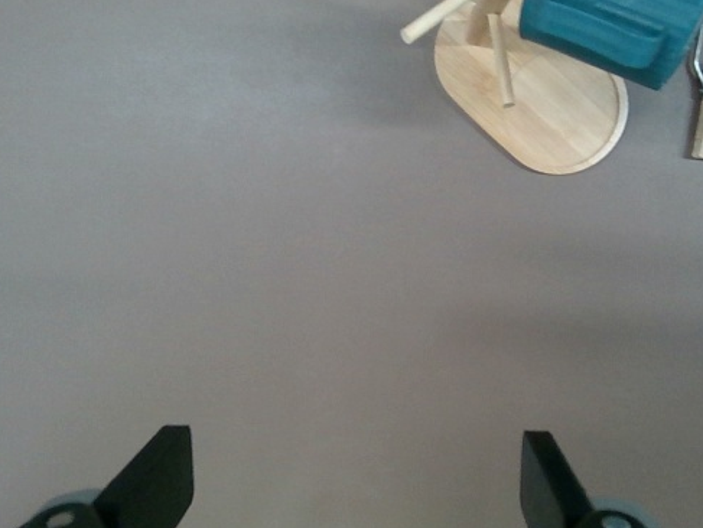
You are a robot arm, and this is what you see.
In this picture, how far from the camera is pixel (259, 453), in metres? 0.680
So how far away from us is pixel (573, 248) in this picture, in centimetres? 59.4
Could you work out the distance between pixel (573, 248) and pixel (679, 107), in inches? 7.2
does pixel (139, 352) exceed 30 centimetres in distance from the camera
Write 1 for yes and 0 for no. 1
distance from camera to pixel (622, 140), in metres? 0.567
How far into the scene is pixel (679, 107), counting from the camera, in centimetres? 55.5
